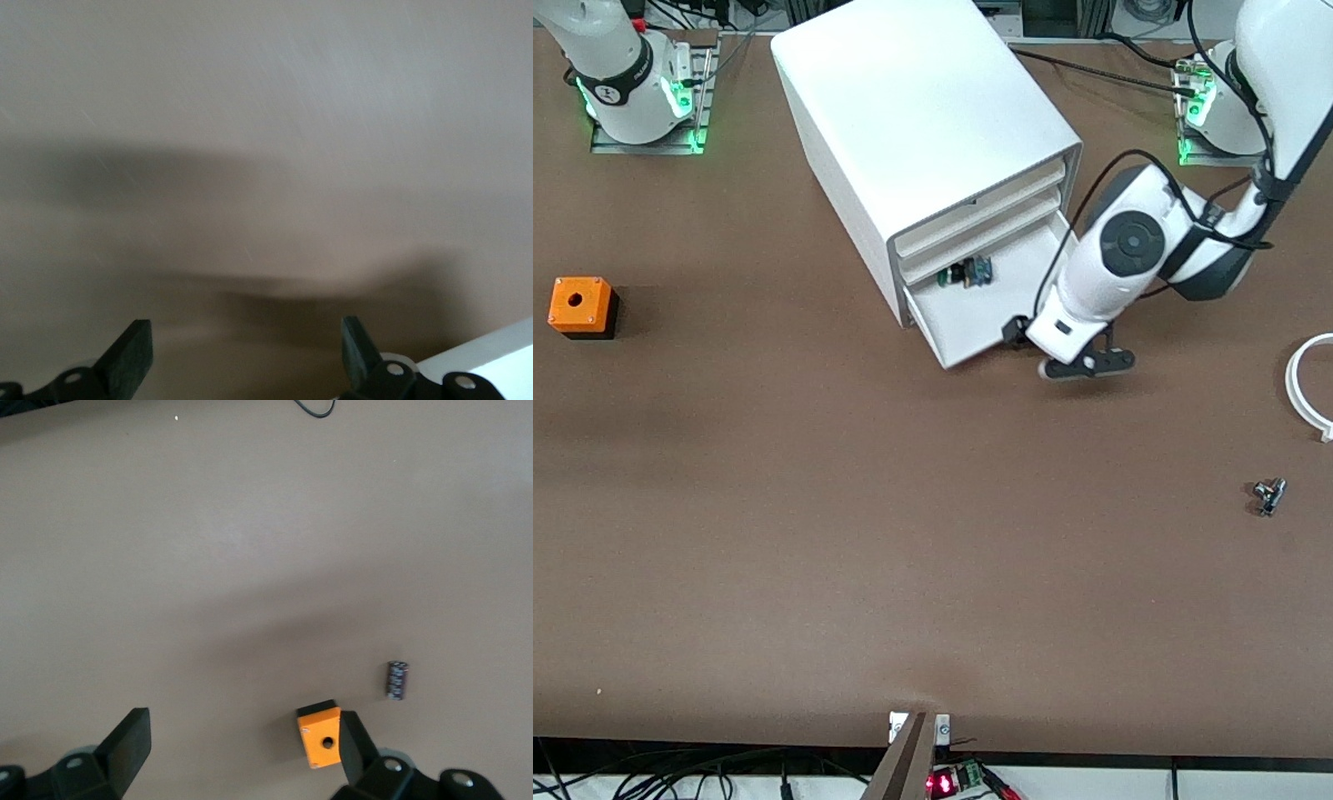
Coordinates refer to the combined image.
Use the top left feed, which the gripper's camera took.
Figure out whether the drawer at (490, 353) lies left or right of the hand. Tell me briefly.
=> Right!
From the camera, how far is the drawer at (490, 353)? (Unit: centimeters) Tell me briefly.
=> About 15.0 cm from the camera.
